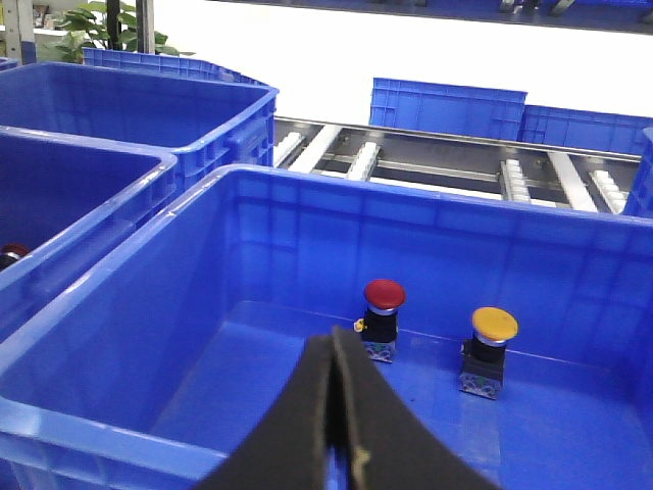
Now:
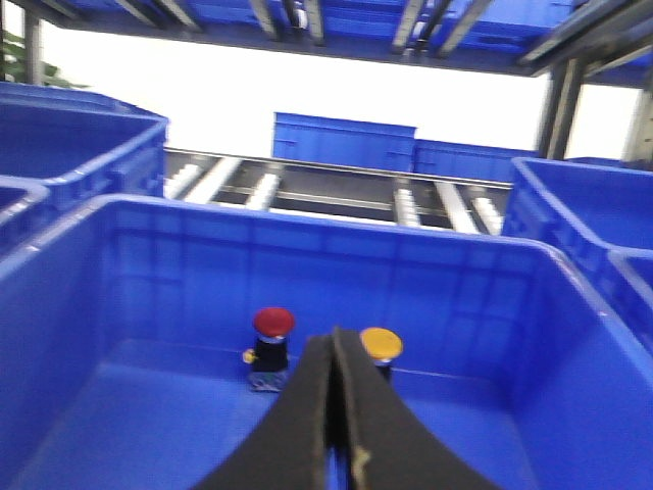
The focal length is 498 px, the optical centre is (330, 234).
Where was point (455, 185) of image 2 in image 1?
[571, 156]
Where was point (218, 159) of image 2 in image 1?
[319, 127]
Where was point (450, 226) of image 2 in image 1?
[565, 201]
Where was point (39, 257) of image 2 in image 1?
[174, 222]
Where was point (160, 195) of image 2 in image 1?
[270, 164]
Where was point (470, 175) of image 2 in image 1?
[585, 144]
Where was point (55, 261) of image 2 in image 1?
[188, 227]
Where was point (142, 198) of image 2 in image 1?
[260, 168]
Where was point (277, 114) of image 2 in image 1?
[376, 80]
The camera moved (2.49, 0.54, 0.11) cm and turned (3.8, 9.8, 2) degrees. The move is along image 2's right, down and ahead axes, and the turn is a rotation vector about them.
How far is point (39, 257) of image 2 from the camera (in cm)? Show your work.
In image 1: (174, 222)
Lens distortion: small
Corrected for the turn = (174, 222) rotated by (-3.8, -9.8, -2) degrees = (74, 263)
Disparity in x = 74 - 39 = 35 px
Pixels from centre = 74 - 330 = -256 px
Depth = (focal length · move right - pixels from centre · move ahead) / disparity = (498 · 2.49 - (-256) · 0.11) / 35 = (1240.02 - (-28.16)) / 35 = 1268.18 / 35 = 36.2 cm
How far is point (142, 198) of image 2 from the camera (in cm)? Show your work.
In image 1: (260, 168)
Lens distortion: small
Corrected for the turn = (260, 168) rotated by (-3.8, -9.8, -2) degrees = (169, 204)
Disparity in x = 169 - 142 = 27 px
Pixels from centre = 169 - 330 = -161 px
Depth = (focal length · move right - pixels from centre · move ahead) / disparity = (498 · 2.49 - (-161) · 0.11) / 27 = (1240.02 - (-17.71)) / 27 = 1257.73 / 27 = 46.6 cm
